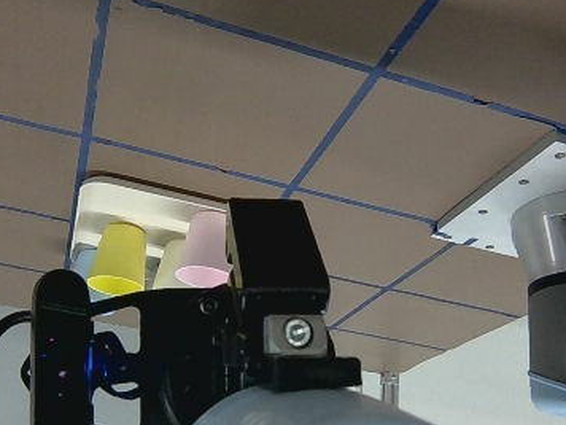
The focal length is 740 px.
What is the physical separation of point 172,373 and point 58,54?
1.563 ft

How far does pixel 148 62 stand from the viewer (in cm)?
69.3

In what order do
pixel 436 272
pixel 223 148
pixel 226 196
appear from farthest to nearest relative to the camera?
1. pixel 436 272
2. pixel 226 196
3. pixel 223 148

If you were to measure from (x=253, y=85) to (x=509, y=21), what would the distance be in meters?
0.236

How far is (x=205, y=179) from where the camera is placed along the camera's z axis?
2.896ft

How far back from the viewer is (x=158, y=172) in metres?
0.878

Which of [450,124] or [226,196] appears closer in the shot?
[450,124]

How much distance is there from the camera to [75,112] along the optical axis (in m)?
0.777

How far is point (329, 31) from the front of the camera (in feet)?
2.062

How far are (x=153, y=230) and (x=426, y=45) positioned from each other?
0.520 m

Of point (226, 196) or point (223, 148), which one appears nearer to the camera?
point (223, 148)

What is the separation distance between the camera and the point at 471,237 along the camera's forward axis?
93.3cm

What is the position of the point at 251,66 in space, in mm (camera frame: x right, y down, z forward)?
(-28, -131, 681)

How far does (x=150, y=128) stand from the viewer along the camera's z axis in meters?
0.792

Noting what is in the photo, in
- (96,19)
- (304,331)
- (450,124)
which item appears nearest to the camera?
(304,331)

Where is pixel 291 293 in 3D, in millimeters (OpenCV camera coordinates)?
(3, 25, 228)

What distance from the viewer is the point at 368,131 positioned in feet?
2.487

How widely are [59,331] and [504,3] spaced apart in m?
0.433

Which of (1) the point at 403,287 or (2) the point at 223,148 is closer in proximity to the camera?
(2) the point at 223,148

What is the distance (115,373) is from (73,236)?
76.7cm

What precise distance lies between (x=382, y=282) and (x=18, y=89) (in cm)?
60.1

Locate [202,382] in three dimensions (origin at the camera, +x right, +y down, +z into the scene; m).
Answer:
(-0.033, 0.069, 0.296)

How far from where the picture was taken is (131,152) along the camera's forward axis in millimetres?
842
